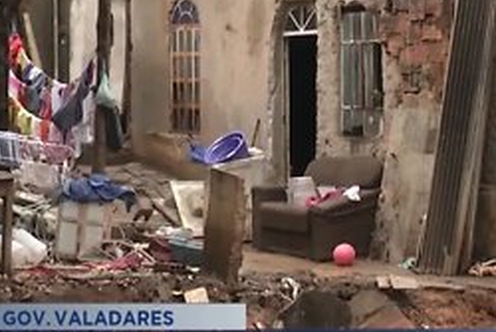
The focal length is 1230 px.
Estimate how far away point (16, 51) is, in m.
14.27
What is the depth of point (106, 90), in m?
12.52
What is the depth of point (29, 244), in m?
9.64
